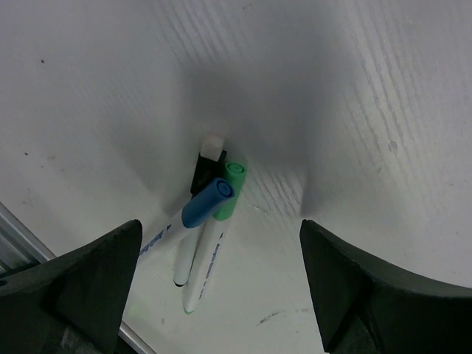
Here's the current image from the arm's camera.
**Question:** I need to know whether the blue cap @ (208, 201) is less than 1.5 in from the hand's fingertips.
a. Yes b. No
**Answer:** a

